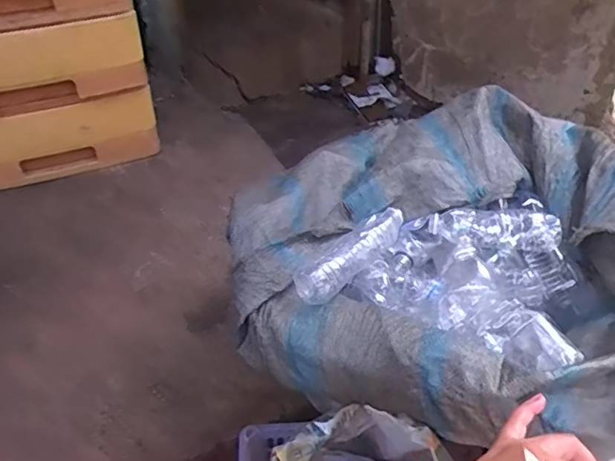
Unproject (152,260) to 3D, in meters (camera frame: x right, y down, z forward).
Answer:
(-0.334, 0.065, 1.176)

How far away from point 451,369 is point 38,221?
3.199 feet

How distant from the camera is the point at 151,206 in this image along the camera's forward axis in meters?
1.29

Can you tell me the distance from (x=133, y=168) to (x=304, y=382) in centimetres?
87.6

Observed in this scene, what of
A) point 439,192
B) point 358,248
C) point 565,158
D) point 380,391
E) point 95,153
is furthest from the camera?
point 95,153

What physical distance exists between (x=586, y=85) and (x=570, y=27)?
0.18 m

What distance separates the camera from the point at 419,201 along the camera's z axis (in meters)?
0.85

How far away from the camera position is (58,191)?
1.27 m

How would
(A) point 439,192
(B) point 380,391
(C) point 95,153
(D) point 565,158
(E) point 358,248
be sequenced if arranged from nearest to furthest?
(B) point 380,391, (E) point 358,248, (A) point 439,192, (D) point 565,158, (C) point 95,153

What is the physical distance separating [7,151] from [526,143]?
3.433 feet

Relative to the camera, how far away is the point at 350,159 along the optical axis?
92.1 centimetres

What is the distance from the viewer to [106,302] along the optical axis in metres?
1.10

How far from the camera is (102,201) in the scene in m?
1.27

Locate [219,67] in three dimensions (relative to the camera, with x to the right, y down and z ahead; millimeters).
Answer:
(-319, -591, 1979)

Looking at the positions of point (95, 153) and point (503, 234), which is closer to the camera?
point (503, 234)

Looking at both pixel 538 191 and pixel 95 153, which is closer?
pixel 538 191

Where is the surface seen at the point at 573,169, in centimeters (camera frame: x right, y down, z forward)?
(44.9, -10.4, 92.2)

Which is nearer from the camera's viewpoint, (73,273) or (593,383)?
(593,383)

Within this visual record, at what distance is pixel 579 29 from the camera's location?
1614 millimetres

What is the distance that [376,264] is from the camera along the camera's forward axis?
0.78 meters

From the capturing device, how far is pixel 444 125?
94.0cm

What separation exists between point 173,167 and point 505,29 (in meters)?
1.22

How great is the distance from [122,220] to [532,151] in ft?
2.86
